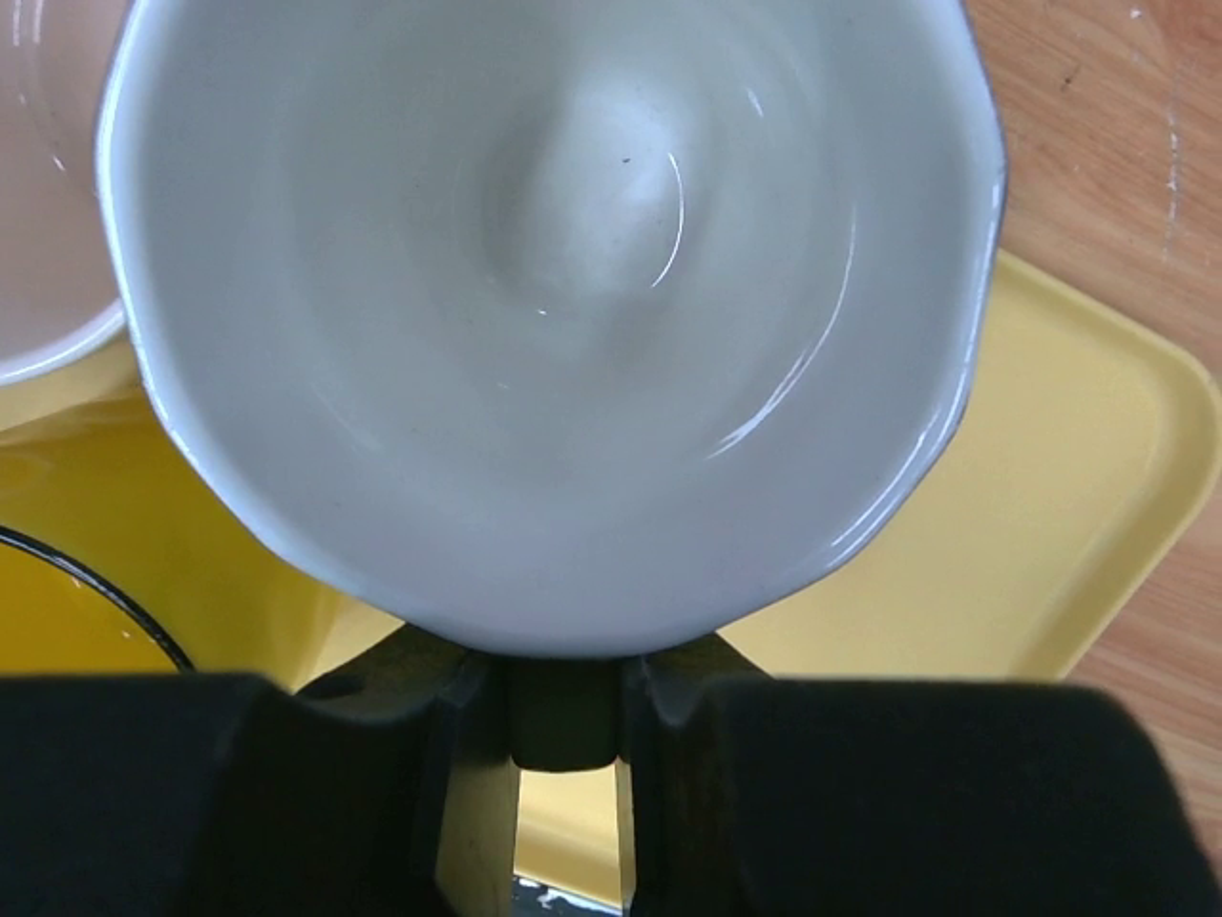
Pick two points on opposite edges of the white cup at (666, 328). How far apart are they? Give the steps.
Physical span ≈ 9.0 cm
Endpoints: (132, 328), (978, 328)
Apparent span = 978 − 132 = 846 px
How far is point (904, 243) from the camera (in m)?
0.085
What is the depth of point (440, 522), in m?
0.092
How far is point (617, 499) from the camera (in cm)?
9.8
